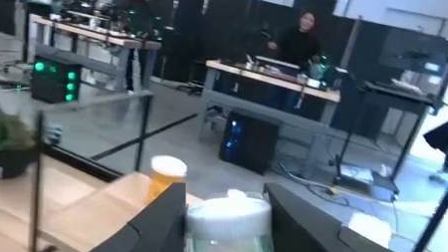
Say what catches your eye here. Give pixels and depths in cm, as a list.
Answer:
- white cap [228,222]: 8.7 cm

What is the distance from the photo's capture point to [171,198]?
86 mm

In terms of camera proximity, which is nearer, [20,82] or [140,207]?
[140,207]

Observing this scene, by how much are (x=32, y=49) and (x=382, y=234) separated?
177.15 inches

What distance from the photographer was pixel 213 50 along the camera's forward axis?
4.37 metres

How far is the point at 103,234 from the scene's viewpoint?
1.141 ft

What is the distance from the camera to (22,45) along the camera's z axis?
414.8 cm

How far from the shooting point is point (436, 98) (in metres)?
3.04

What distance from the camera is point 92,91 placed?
394.7cm

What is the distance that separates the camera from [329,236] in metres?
0.07

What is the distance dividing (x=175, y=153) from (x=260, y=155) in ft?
2.57

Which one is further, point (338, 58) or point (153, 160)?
point (338, 58)

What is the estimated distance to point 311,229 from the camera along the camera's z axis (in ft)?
0.24

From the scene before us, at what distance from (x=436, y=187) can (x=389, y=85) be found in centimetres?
136.3

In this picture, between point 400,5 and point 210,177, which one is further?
point 400,5

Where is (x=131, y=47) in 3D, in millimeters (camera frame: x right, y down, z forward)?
(-1036, -877, 3611)

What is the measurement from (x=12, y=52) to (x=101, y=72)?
1805 mm

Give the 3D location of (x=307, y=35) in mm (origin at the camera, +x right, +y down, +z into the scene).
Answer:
(809, -881, 3306)
